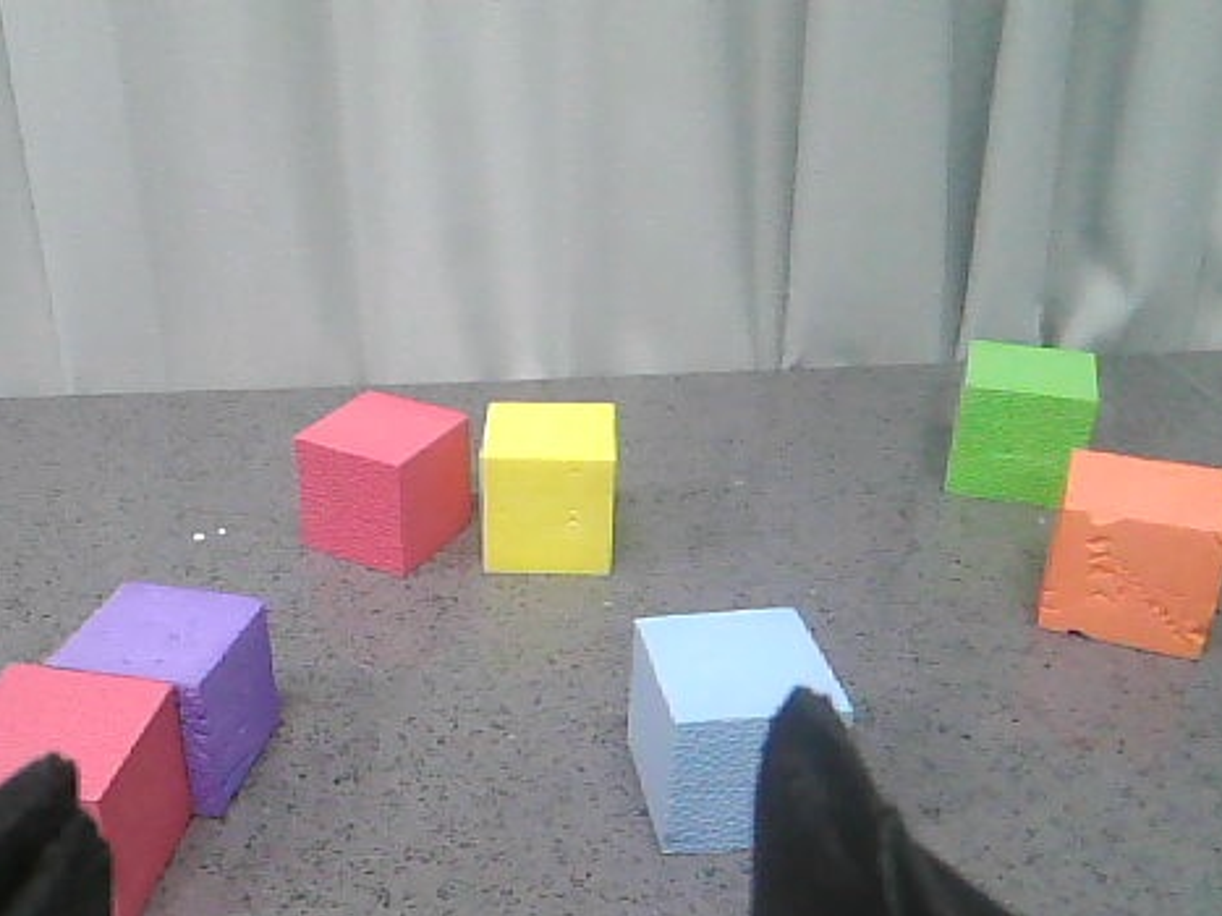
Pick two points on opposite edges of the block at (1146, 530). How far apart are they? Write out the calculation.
Real size ≈ 7.9 cm
Edges: (1121, 642), (1162, 460)
Size in the image = √((1162 − 1121)² + (642 − 460)²) = 187 px
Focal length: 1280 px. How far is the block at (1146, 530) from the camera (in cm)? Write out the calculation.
Depth = focal length × real size / size in the image = 1280 × 7.9 / 187 = 54.1 cm
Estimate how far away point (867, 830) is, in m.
0.095
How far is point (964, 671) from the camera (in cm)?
53.0
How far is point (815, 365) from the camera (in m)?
0.800
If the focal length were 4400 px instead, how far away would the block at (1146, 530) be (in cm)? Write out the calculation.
Depth = focal length × real size / size in the image = 4400 × 7.9 / 187 = 185.9 cm
